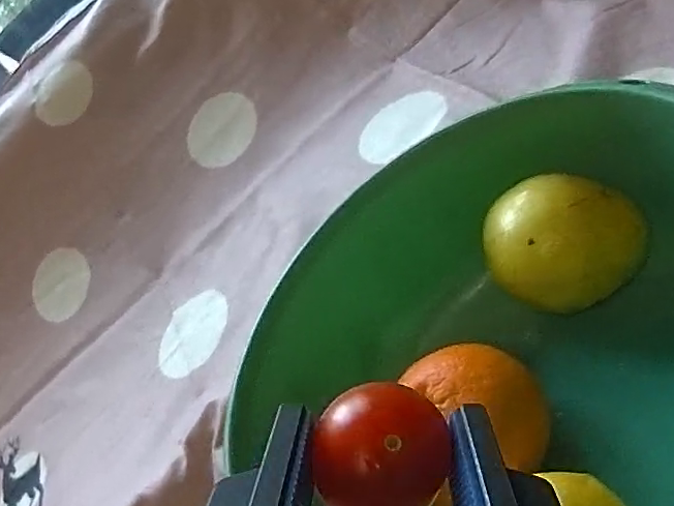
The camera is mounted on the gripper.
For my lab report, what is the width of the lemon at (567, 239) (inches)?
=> Roughly 2.3 inches.
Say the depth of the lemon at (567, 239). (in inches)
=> It's roughly 8.6 inches from the lens.
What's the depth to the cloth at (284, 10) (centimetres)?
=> 50.6 centimetres from the camera.
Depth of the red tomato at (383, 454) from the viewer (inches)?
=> 4.4 inches from the camera.
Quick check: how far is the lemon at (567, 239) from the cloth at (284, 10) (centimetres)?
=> 38.1 centimetres or so.
